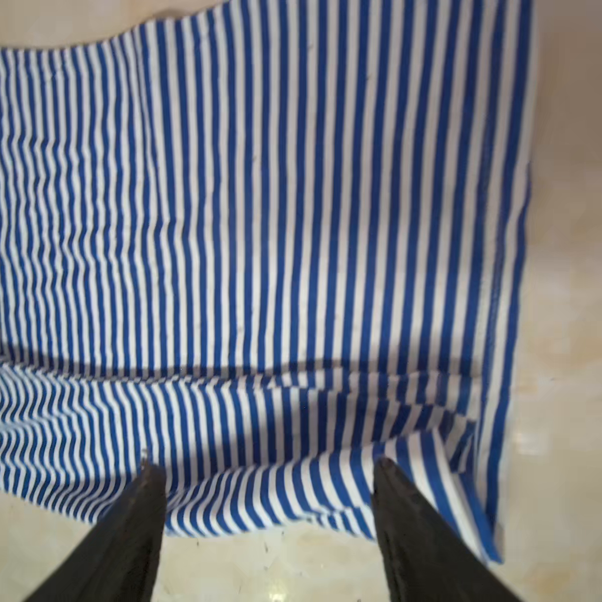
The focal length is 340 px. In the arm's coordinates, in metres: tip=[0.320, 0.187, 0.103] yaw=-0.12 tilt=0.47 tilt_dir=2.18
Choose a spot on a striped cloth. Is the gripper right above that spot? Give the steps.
Striped cloth: pixel (192, 247)
Where the gripper would land: (327, 373)
Gap right in the picture ≈ -0.080 m
Gap up in the picture ≈ 0.062 m
Picture right, in the arm's axes = (cos(yaw), sin(yaw)) = (cos(-0.12), sin(-0.12)) = (0.993, -0.120)
Picture up, in the arm's axes = (-sin(yaw), cos(yaw)) = (0.120, 0.993)
Move = gap right × picture right + gap up × picture up = -0.080 × (0.993, -0.120) + 0.062 × (0.120, 0.993) = (-0.072, 0.071) m
Target = tip + move = (0.320, 0.187) + (-0.072, 0.071) = (0.248, 0.258) m
Distance to move = √((-0.072)² + 0.071²) = 0.101 m
Lined up (within 0.02 m)? 0.101 ≥ 0.02, so no
